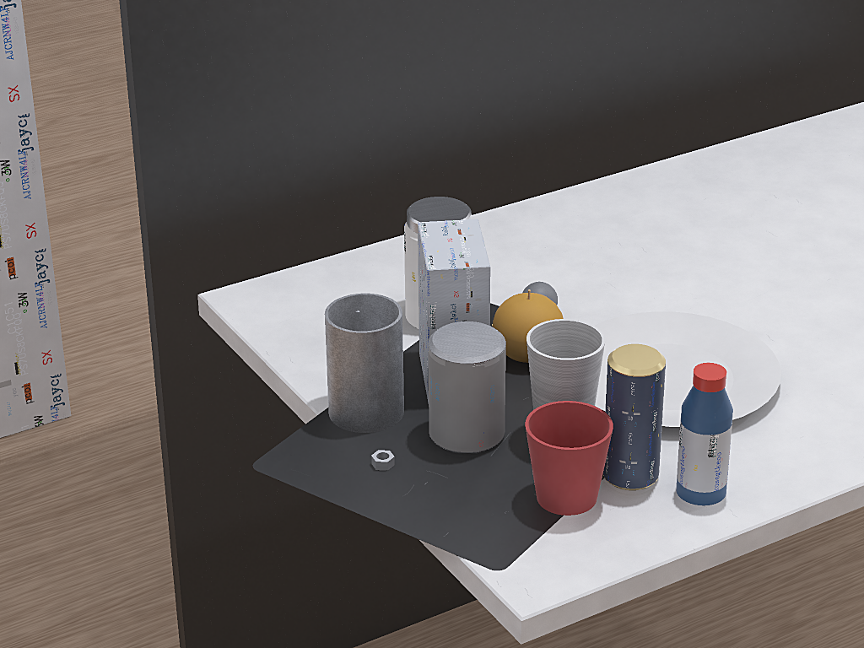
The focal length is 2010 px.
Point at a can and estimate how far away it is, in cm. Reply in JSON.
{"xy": [634, 416], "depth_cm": 184.1}
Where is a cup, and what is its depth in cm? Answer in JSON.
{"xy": [564, 361], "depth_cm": 187.8}
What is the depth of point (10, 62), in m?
2.900
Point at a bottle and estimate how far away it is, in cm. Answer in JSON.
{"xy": [704, 438], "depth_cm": 182.9}
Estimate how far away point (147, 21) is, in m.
2.153
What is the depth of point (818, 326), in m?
2.141
